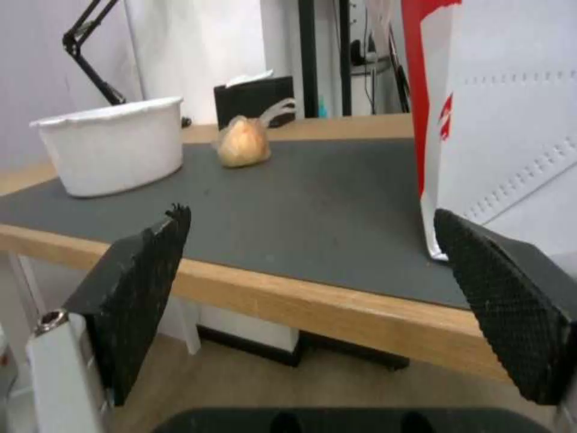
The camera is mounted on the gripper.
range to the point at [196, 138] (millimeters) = 846
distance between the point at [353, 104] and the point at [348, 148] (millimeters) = 1524
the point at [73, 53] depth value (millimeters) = 952
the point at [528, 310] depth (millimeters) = 76
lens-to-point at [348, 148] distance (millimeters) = 543
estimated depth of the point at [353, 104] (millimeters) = 1961
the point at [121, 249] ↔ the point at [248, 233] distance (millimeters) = 243
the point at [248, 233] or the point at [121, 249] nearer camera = point at [121, 249]
